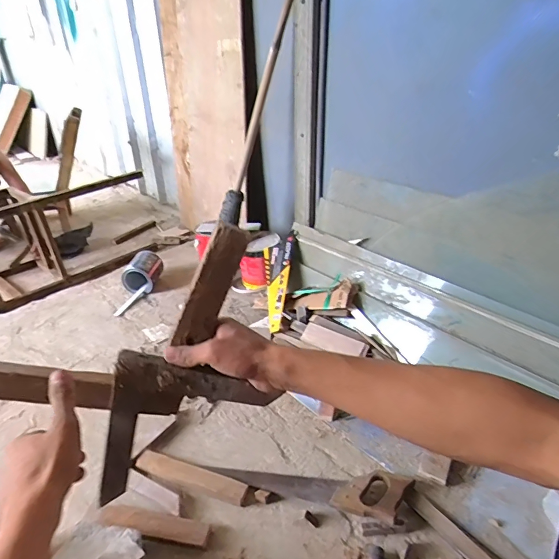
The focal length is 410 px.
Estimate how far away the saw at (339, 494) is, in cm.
80.3
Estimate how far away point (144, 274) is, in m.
1.42
